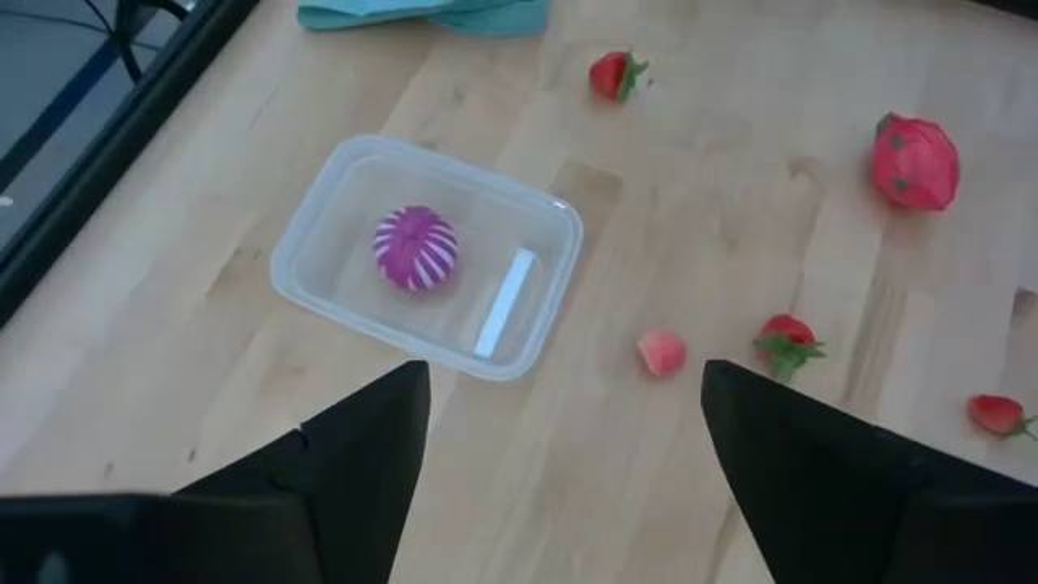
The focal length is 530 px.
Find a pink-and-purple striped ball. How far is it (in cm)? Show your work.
Location: (416, 242)
Edges: (385, 218), (447, 280)
Apparent size = √((447 − 385)² + (280 − 218)²) = 88 px
Actual size ≈ 5.6 cm
Distance = focal length × actual size ÷ apparent size = 530 × 5.6 ÷ 88 = 33.7 cm
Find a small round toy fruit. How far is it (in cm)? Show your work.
Location: (913, 148)
Edges: (910, 206), (922, 121)
Apparent size = √((922 − 910)² + (206 − 121)²) = 86 px
Actual size ≈ 5.9 cm
Distance = focal length × actual size ÷ apparent size = 530 × 5.9 ÷ 86 = 36.4 cm
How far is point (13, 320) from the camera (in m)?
0.36
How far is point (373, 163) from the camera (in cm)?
35.3
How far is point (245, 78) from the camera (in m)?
0.42
